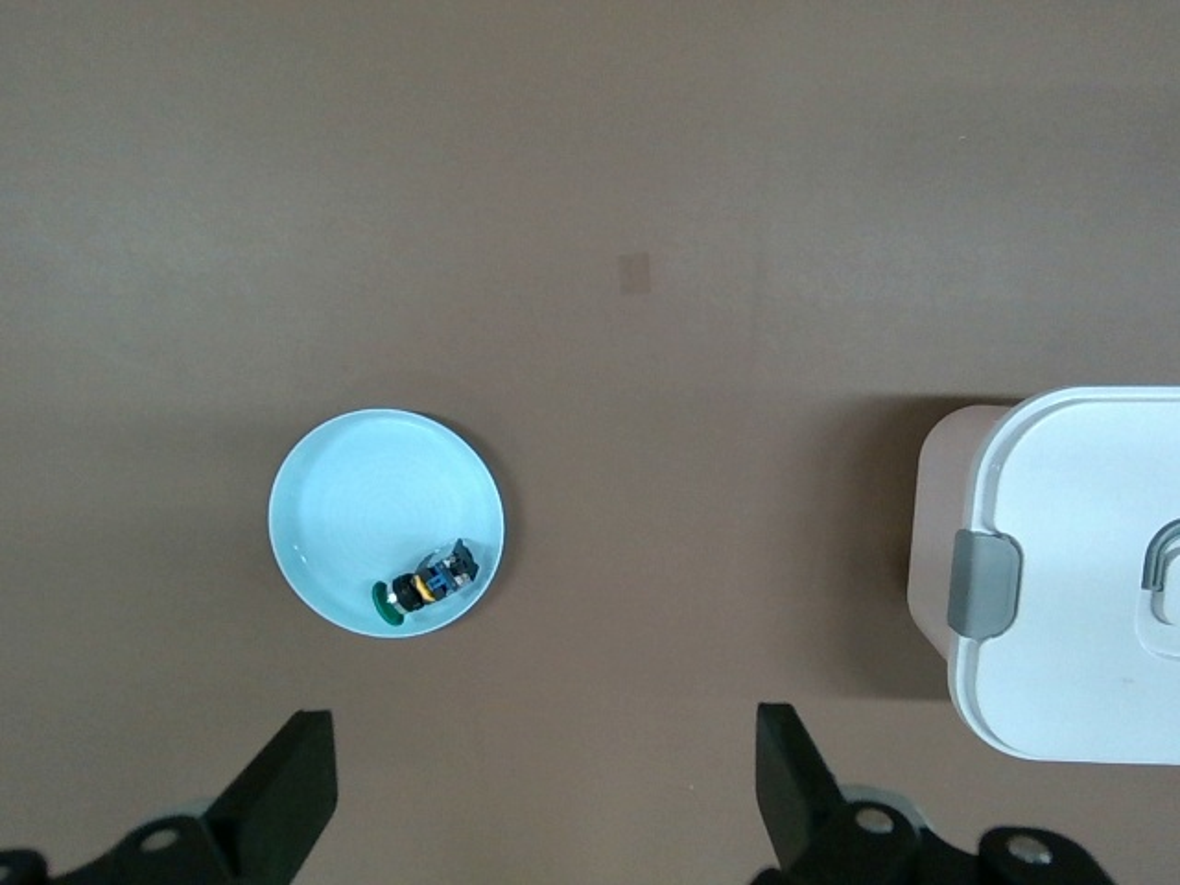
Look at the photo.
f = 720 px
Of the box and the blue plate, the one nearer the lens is the box.
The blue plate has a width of 18.4 cm.
